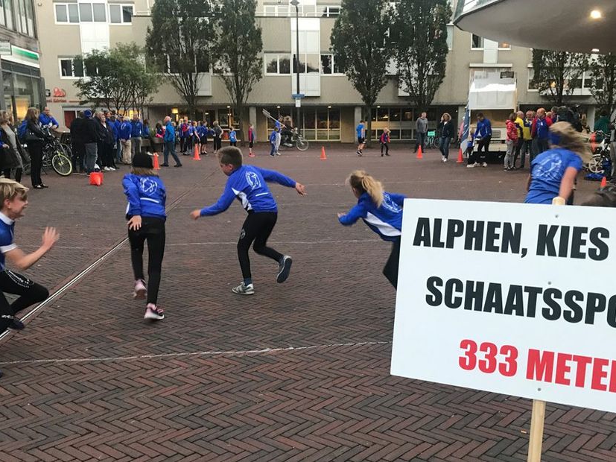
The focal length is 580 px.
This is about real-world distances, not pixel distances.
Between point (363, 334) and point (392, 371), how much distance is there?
245 centimetres

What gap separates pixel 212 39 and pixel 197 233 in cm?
3331

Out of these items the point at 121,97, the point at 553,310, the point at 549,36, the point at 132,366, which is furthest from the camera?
the point at 121,97

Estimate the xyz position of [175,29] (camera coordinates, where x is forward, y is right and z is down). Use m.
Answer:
(39.17, -8.84, -13.44)

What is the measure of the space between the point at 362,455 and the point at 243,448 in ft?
2.16

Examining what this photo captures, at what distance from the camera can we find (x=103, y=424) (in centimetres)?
355

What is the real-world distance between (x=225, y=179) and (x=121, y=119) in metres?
6.05

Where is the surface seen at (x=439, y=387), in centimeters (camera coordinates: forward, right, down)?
(394, 89, 106)

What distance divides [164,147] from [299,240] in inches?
563

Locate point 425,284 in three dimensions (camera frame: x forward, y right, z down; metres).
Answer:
(2.43, 0.49, 0.22)

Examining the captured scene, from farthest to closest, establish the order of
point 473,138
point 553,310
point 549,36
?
point 473,138 > point 549,36 > point 553,310

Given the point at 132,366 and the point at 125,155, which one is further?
the point at 125,155

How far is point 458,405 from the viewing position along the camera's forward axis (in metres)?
3.68

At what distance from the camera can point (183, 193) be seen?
14.3 meters

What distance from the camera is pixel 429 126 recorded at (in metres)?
44.9

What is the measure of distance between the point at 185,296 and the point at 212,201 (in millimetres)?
7034

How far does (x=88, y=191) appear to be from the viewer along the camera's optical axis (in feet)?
46.4

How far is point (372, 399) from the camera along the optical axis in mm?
3807

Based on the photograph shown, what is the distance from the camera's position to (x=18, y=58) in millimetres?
28262

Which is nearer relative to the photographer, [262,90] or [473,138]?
[473,138]

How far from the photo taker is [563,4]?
11.5 m

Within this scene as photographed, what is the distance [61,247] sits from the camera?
8.36 m

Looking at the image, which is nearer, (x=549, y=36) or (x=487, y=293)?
(x=487, y=293)
